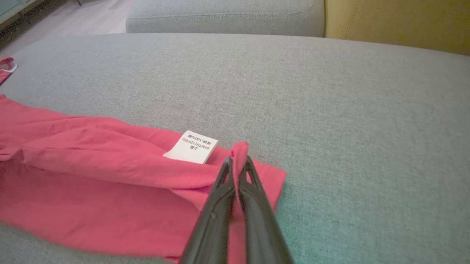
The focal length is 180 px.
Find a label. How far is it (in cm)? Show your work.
Pixel: (191, 147)
Edges: (186, 161), (196, 132)
Apparent size = sqrt((196 - 186)^2 + (161 - 132)^2) = 31 px
Real size: about 2.2 cm
Distance = focal length * real size / apparent size = 180 * 2.2 / 31 = 12.8 cm
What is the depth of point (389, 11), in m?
0.301
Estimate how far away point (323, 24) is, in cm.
43.2
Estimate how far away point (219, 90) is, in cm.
21.6
